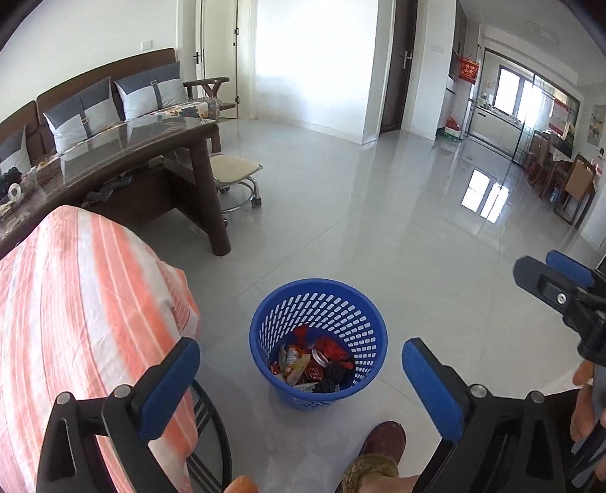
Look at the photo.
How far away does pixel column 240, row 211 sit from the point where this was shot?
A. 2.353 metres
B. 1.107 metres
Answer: B
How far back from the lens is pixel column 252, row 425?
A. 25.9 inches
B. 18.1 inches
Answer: B
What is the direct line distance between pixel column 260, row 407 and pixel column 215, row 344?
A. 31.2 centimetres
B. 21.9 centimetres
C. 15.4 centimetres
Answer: B
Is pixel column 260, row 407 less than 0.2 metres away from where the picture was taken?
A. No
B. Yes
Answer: A
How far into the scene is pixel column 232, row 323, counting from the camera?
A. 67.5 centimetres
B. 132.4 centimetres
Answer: A
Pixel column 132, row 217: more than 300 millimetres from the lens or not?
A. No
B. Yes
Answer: B
